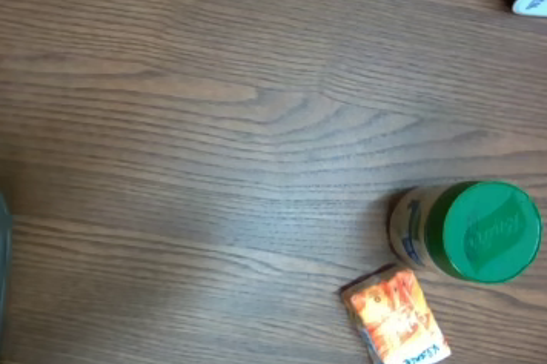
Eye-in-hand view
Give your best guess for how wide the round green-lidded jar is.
2.4 inches
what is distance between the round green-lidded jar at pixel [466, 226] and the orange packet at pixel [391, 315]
3.5 inches
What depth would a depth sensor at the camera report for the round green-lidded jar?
12.2 inches
